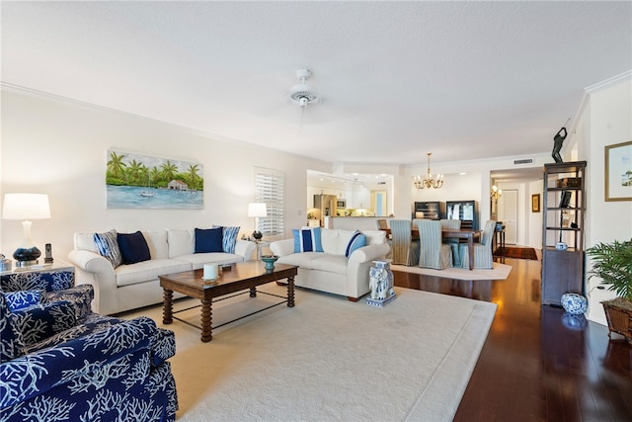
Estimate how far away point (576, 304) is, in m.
3.357
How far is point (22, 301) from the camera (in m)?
1.820
